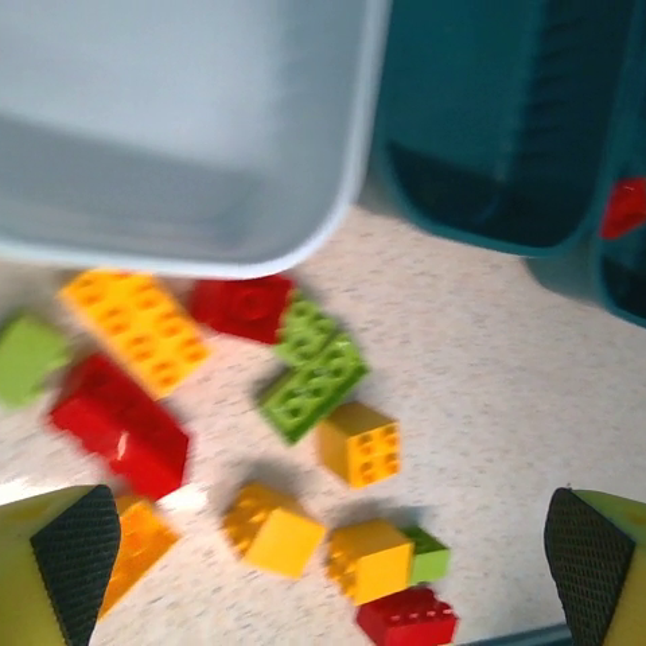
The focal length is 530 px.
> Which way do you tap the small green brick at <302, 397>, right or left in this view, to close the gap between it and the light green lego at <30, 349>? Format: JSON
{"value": "left"}
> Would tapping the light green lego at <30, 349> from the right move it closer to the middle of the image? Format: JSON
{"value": "no"}
